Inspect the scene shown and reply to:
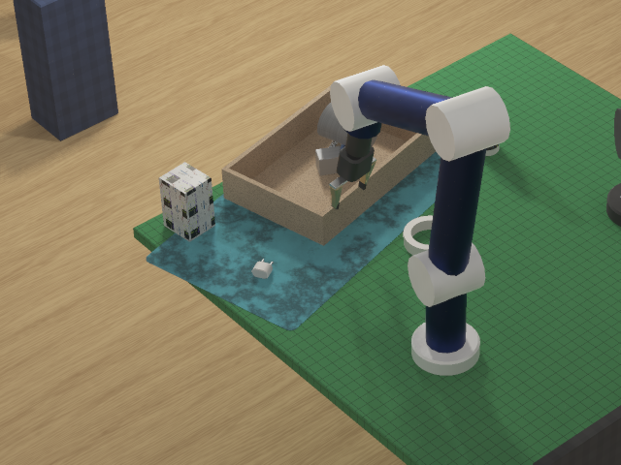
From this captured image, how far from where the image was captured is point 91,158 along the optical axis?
201.06 inches

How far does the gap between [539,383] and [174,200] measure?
82.2 centimetres

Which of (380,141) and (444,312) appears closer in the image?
(444,312)

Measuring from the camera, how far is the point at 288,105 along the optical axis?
5.26m

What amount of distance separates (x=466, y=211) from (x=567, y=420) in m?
0.44

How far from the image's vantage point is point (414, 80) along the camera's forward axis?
532.4 cm

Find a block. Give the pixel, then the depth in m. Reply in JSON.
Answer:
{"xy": [327, 160], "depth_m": 4.001}

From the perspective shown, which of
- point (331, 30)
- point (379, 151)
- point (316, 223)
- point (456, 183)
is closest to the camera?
point (456, 183)

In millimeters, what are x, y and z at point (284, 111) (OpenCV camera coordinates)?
(-69, -325, 5235)

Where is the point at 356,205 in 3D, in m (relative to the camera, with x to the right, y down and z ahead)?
(0.092, -0.053, 3.899)

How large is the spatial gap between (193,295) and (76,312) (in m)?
0.28

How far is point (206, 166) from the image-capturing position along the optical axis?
5063 millimetres

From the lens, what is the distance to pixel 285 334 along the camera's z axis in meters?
3.66

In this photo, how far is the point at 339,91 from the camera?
11.731 ft

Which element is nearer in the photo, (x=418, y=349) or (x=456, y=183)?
(x=456, y=183)

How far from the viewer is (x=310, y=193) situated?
156.74 inches

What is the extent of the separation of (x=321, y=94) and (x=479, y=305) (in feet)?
2.21

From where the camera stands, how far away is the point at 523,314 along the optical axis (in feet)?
12.07
